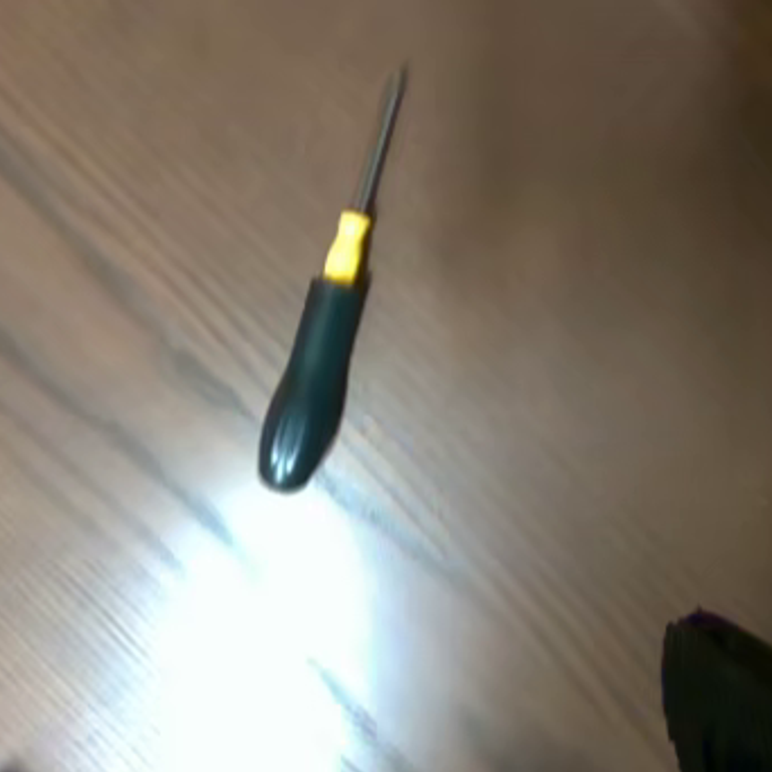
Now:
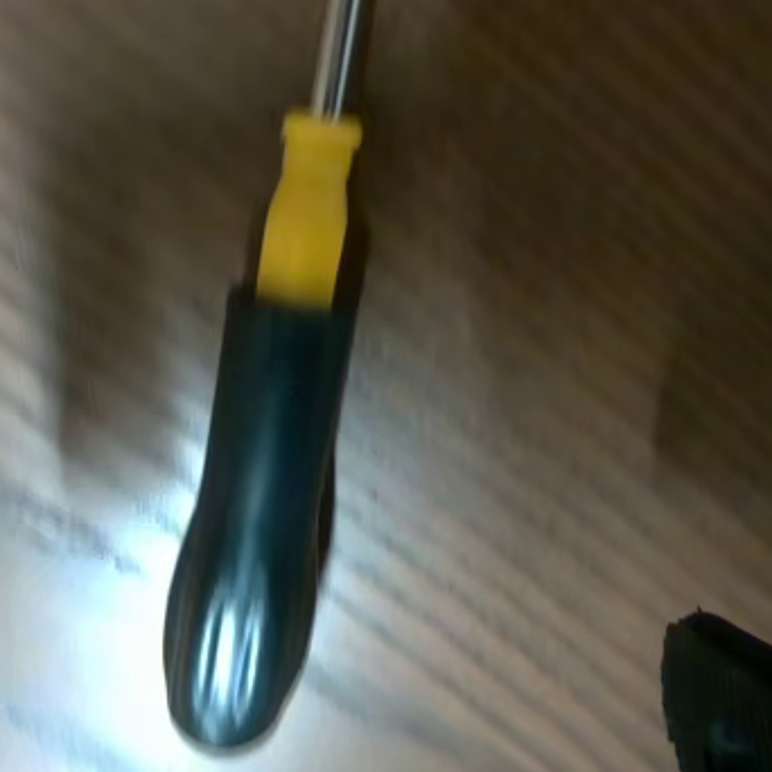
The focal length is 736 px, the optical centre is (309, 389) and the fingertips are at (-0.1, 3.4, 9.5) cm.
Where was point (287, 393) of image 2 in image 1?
[329, 317]
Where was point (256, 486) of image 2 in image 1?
[310, 358]
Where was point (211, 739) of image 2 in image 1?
[278, 483]
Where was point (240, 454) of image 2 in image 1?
[305, 344]
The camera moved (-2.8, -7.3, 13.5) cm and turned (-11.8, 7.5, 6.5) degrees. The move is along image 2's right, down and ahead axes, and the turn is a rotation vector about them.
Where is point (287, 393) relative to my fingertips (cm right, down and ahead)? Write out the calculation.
Match in image 1: (329, 317)
Lens distortion: small
With the camera's turn undone = (329, 317) rotated by (11.8, -7.5, -6.5) degrees = (213, 161)
Disparity in y = 161 - 393 = -232 px
Pixels from centre = 161 - 389 = -228 px
Depth = (focal length * move down - pixels from centre * move ahead) / disparity = (736 * (-7.3) - (-228) * 13.5) / (-232) = (-5372.8 - (-3078)) / (-232) = -2294.8 / (-232) = 9.9 cm
Right of the camera = (x - centre x) * depth / focal length = (287 - 309) * 9.9 / 736 = -0.3 cm
Down from the camera = (y - centre y) * depth / focal length = (393 - 389) * 9.9 / 736 = 0.1 cm
From the fingertips = (right, down, depth) - fingertips = (-0.3, 0.1, 9.9) - (-0.1, 3.4, 9.5) = (-0.2, -3.3, 0.4) cm
Between the fingers? no
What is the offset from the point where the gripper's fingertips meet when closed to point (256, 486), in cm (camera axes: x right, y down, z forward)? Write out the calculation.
Match in image 1: (310, 358)
Lens distortion: small
With the camera's turn undone = (310, 358) rotated by (11.8, -7.5, -6.5) degrees = (199, 207)
Disparity in y = 207 - 486 = -279 px
Pixels from centre = 207 - 389 = -182 px
Depth = (focal length * move down - pixels from centre * move ahead) / disparity = (736 * (-7.3) - (-182) * 13.5) / (-279) = (-5372.8 - (-2457)) / (-279) = -2915.8 / (-279) = 10.5 cm
Right of the camera = (x - centre x) * depth / focal length = (256 - 309) * 10.5 / 736 = -0.8 cm
Down from the camera = (y - centre y) * depth / focal length = (486 - 389) * 10.5 / 736 = 1.4 cm
From the fingertips = (right, down, depth) - fingertips = (-0.8, 1.4, 10.5) - (-0.1, 3.4, 9.5) = (-0.7, -2.0, 1.0) cm
Between the fingers? no
